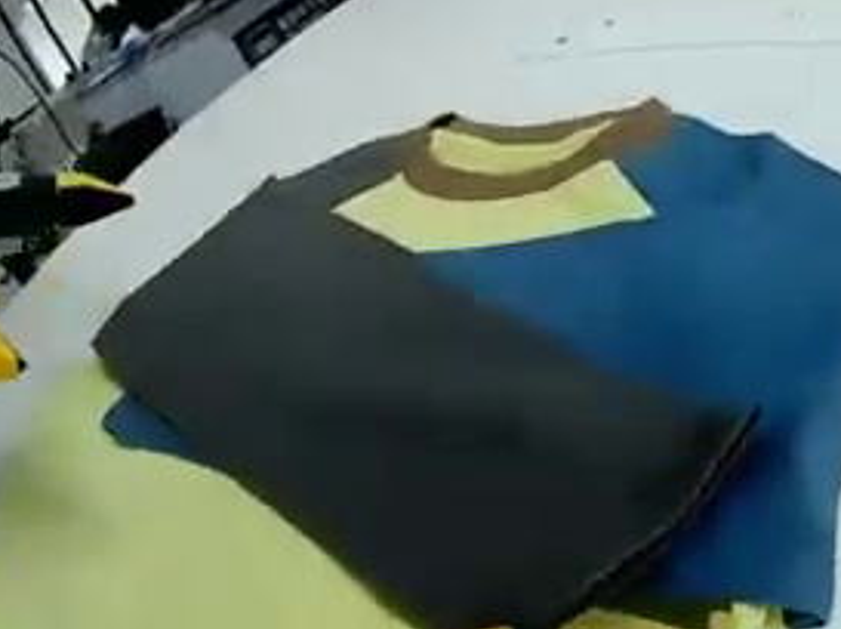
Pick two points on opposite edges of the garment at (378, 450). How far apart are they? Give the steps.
Real size ≈ 9.1 cm
Edge pixels: (313, 541), (485, 303)
Apparent size = sqrt((485 - 313)^2 + (541 - 303)^2) = 294 px
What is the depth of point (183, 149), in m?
0.520
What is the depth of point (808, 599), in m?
0.111
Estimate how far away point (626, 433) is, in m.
0.155
